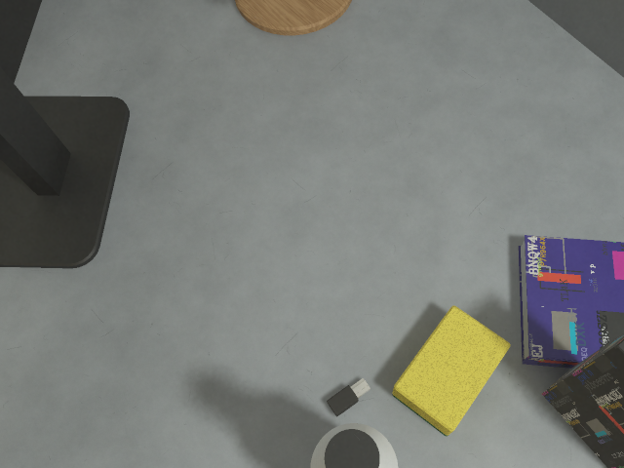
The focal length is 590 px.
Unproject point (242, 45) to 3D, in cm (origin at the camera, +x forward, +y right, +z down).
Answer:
(75.1, -8.8, -23.9)

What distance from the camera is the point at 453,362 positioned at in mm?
523

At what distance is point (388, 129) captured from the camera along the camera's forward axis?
68.1cm

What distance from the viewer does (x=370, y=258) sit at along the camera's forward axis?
0.614m

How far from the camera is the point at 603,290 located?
0.553 metres

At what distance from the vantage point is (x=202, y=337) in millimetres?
592

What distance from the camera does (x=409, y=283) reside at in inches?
23.60

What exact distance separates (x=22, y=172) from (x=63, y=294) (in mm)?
133

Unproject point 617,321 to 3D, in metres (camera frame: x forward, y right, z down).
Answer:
(0.539, 0.285, 0.081)

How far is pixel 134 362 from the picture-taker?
1.927 feet

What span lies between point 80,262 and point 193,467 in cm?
24.3

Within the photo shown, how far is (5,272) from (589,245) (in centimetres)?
60.3

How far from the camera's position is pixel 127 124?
2.319 ft

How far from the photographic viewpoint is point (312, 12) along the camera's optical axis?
74.8cm

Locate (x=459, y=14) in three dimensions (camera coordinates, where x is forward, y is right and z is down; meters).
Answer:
(0.747, 0.189, -0.281)
